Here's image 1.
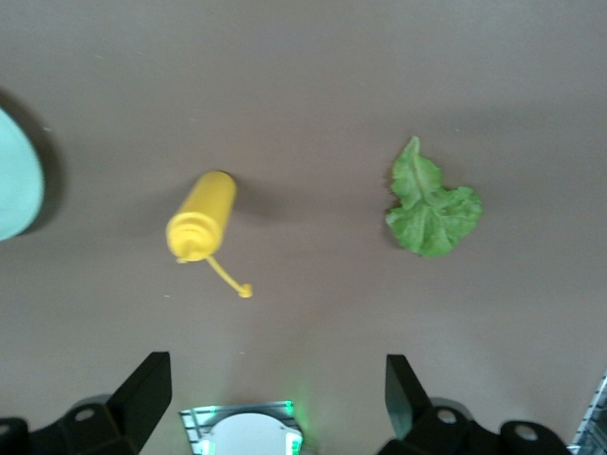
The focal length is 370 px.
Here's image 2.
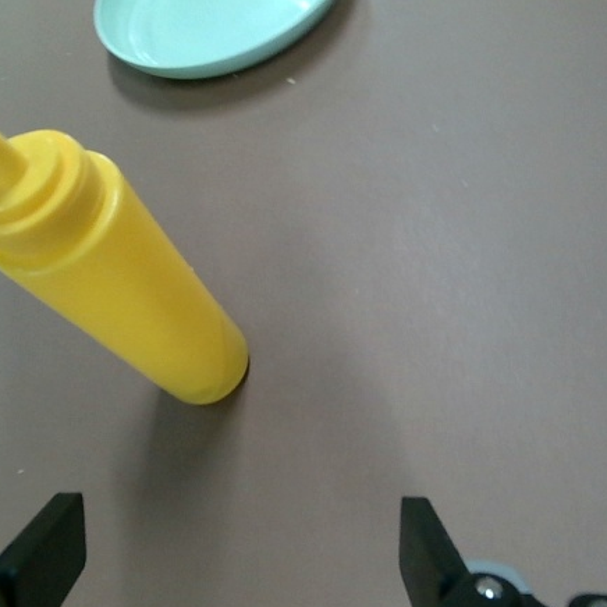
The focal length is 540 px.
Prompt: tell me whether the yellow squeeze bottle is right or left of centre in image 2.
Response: Left.

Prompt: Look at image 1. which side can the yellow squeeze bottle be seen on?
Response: Left.

